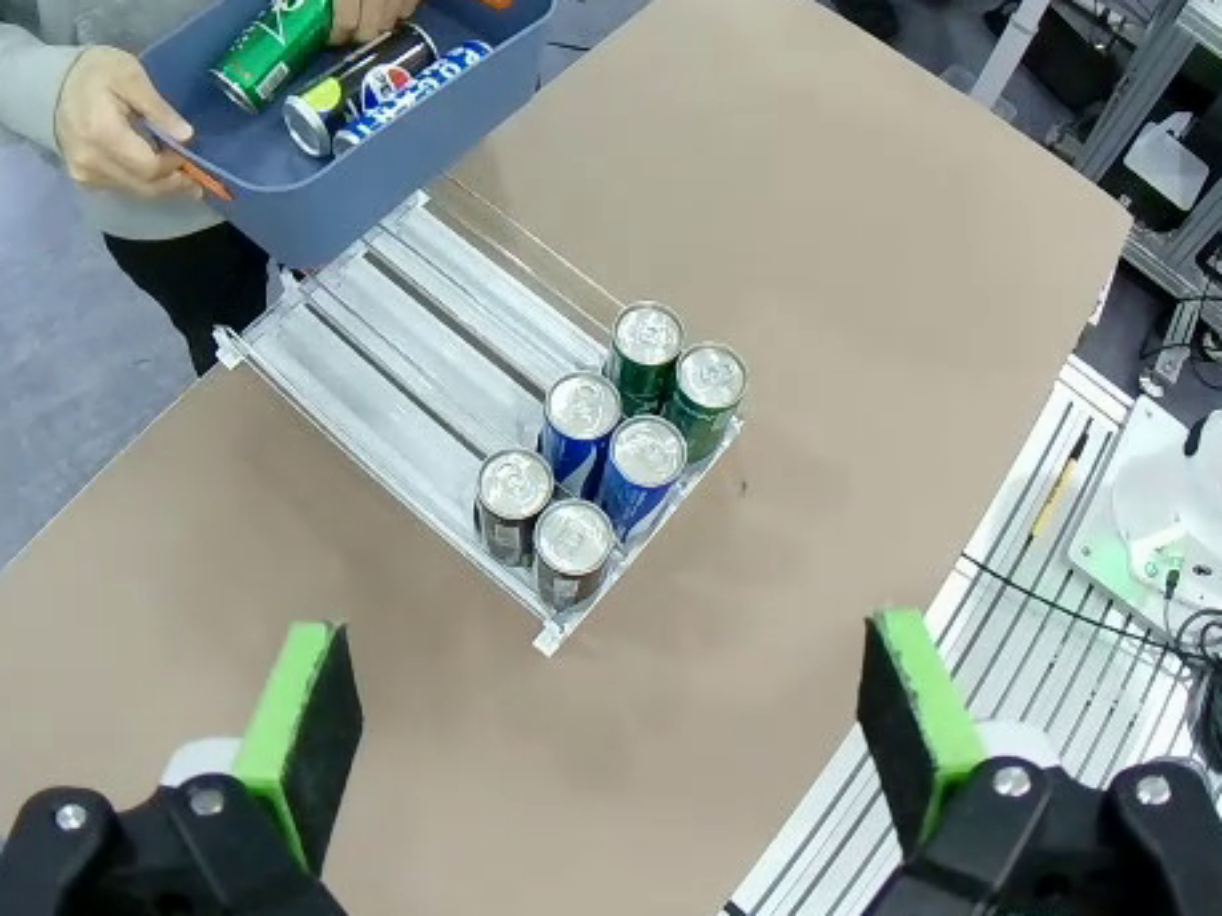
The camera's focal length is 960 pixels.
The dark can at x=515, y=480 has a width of 4.2 centimeters.
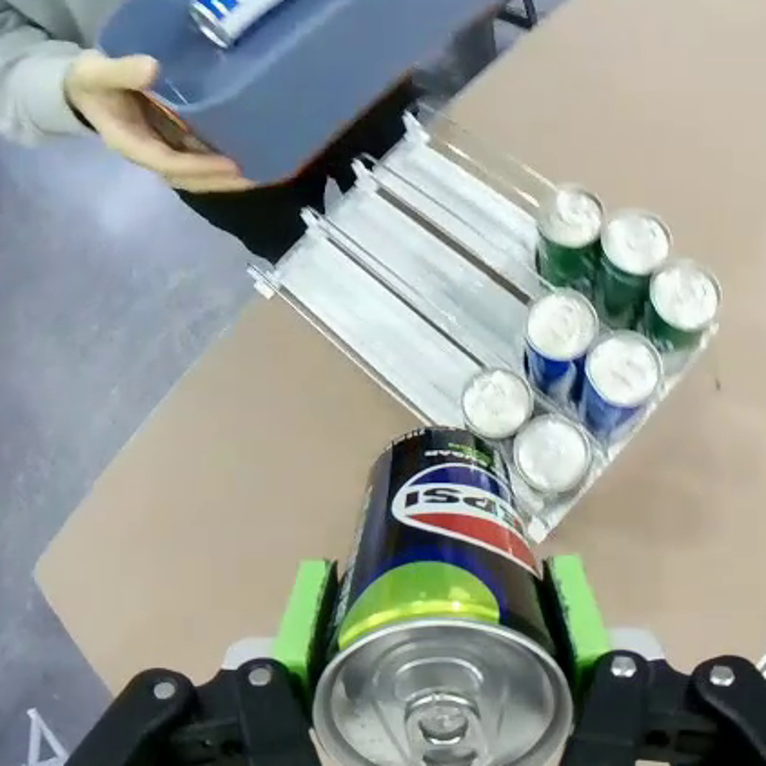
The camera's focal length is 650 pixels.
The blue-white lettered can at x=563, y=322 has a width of 4.1 centimeters.
